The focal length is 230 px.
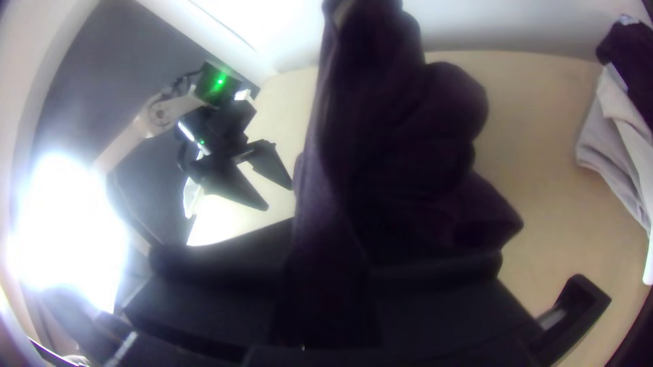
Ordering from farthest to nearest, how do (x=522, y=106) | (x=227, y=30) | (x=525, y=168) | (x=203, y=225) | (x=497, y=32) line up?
(x=227, y=30) → (x=203, y=225) → (x=497, y=32) → (x=522, y=106) → (x=525, y=168)

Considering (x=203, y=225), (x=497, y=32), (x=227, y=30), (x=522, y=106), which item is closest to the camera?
(x=522, y=106)

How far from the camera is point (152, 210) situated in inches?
45.37

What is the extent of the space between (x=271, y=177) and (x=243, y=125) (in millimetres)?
91

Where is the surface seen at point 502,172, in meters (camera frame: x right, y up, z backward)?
(0.204, -0.020, -0.216)

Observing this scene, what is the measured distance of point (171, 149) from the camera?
4.028ft

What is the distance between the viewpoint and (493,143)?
23.7 centimetres

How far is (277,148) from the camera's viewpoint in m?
0.558

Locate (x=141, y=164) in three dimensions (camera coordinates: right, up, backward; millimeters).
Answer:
(-1150, -57, -1105)

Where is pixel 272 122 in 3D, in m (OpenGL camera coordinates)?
(-0.152, 0.092, -0.634)

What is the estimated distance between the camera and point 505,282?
0.534 ft

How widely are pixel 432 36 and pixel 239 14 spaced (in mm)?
831

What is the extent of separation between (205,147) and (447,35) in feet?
1.981

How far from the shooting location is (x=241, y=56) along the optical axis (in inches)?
51.96

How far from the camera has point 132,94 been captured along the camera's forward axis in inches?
43.38

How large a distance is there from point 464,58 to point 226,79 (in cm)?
38.0

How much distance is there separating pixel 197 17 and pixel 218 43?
0.261m

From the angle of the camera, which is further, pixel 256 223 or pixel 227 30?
pixel 227 30

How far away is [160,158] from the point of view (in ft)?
3.879

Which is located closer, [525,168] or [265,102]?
[525,168]

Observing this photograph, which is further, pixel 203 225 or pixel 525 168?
pixel 203 225

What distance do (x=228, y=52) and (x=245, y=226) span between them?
1266mm

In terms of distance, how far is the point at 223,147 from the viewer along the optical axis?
0.296 m
